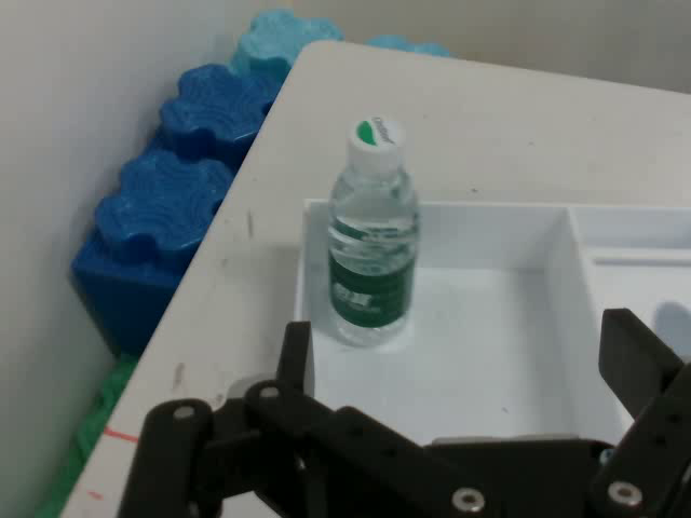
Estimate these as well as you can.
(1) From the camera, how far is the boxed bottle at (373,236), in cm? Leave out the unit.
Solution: 39.5
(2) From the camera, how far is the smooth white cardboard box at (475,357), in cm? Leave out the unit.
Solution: 48.1
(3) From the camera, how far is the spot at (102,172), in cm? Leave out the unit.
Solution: 66.0
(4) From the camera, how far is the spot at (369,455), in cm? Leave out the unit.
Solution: 10.8
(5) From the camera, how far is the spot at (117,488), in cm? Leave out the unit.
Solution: 42.3
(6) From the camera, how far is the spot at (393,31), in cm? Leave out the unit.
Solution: 110.3
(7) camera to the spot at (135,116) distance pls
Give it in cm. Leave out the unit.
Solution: 69.9
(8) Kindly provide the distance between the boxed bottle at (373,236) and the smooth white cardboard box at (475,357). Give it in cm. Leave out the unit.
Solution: 14.5
